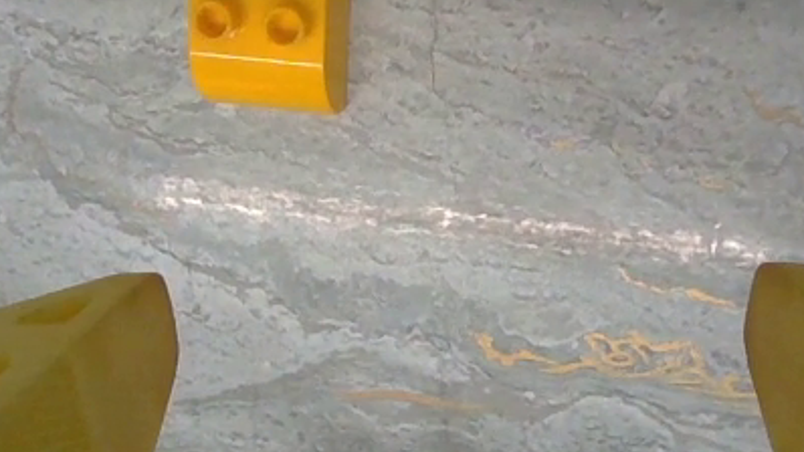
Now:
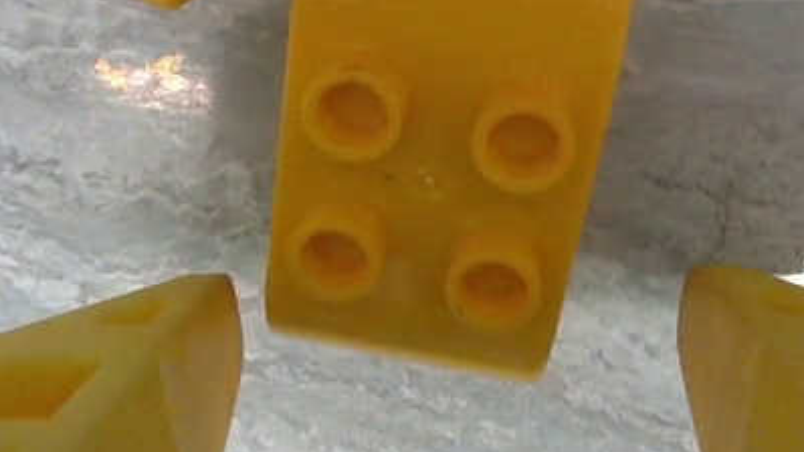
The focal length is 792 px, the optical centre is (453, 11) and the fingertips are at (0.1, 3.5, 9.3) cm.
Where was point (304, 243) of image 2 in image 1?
[198, 15]
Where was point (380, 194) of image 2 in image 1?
out of view
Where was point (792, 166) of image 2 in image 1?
out of view
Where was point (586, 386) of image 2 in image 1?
[381, 137]
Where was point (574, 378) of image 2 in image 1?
[374, 133]
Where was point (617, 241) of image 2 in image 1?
[382, 43]
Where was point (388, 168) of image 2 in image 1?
out of view
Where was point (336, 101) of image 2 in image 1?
out of view
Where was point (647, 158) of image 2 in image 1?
out of view
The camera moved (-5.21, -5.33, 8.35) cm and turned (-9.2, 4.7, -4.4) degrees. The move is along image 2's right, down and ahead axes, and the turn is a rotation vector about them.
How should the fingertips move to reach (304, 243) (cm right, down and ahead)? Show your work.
In image 1: (198, 15)
Lens distortion: small
Corrected for the turn = (198, 15) rotated by (9.2, -4.7, 4.4) degrees = (125, -138)
Disparity in y = -138 - 243 = -381 px
Pixels from centre = -138 - 11 = -149 px
Depth = (focal length · move down - pixels from centre · move ahead) / disparity = (792 · (-5.33) - (-149) · 8.35) / (-381) = (-4221.36 - (-1244.15)) / (-381) = -2977.21 / (-381) = 7.8 cm
Right of the camera = (x - centre x) · depth / focal length = (304 - 453) · 7.8 / 792 = -1.5 cm
Down from the camera = (y - centre y) · depth / focal length = (243 - 11) · 7.8 / 792 = 2.3 cm
Offset = (right, down, depth) - fingertips = (-1.5, 2.3, 7.8) - (0.1, 3.5, 9.3) = (-1.6, -1.2, -1.5) cm
Would the fingertips close on that exact spot? maybe
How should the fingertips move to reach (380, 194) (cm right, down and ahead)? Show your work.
In image 1: out of view, so can't triangulate
Estimated depth ≈ 7.9 cm
Right of the camera = (x - centre x) · depth / focal length = (380 - 453) · 7.9 / 792 = -0.7 cm
Down from the camera = (y - centre y) · depth / focal length = (194 - 11) · 7.9 / 792 = 1.8 cm
Offset = (right, down, depth) - fingertips = (-0.7, 1.8, 7.9) - (0.1, 3.5, 9.3) = (-0.8, -1.7, -1.4) cm
Would the fingertips close on that exact spot? no
